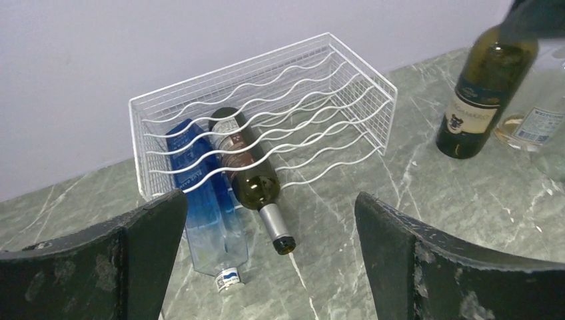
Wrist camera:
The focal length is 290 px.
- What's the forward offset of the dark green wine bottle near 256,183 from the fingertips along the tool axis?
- 166 mm.
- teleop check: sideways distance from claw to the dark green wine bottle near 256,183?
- Left 34 mm.
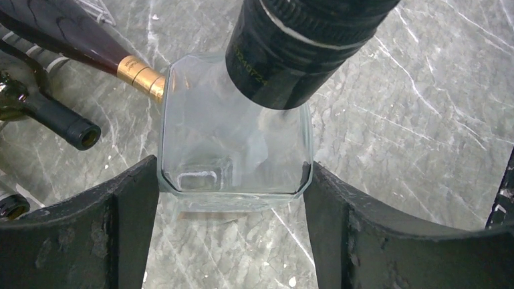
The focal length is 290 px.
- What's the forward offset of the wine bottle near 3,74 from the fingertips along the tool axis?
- 140 mm.
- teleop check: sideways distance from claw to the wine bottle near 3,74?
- Left 237 mm.
